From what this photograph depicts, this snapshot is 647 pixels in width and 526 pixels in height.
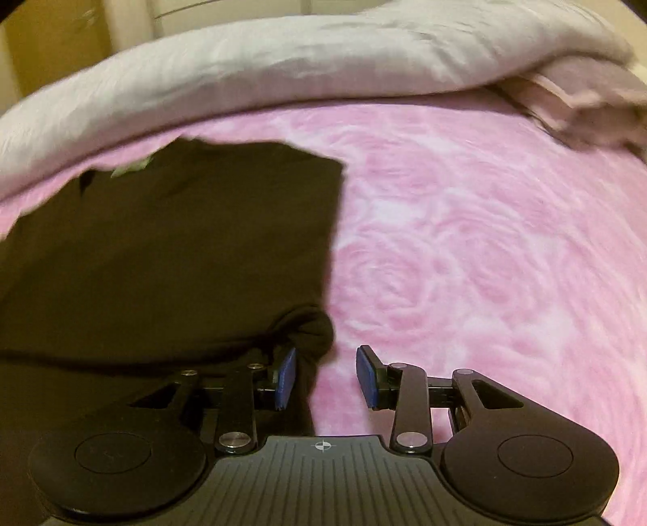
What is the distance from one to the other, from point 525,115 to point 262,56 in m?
0.40

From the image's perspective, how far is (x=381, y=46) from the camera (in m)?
0.29

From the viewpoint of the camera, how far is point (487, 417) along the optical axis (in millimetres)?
61

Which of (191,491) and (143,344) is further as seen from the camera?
(143,344)

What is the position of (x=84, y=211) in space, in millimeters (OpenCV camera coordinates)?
(-258, -81, 245)

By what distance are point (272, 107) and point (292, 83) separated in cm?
4.1

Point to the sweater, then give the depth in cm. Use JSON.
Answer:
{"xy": [170, 251], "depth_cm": 20.2}

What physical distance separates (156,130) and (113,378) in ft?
1.14

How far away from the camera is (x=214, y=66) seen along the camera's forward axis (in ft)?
0.93

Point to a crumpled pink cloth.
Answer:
(578, 105)

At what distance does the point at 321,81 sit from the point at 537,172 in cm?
28.0

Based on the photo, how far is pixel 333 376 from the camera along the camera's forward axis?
15.9cm

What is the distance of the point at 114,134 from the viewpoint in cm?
30.8

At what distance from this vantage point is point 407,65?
1.001 feet

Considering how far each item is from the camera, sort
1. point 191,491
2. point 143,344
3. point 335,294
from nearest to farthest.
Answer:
1. point 191,491
2. point 143,344
3. point 335,294

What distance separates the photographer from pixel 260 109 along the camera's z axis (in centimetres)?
33.8

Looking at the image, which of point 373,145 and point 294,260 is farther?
point 373,145

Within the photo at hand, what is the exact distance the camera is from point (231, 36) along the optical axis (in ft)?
0.87

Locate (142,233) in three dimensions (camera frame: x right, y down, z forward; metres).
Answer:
(-0.147, -0.043, 0.215)
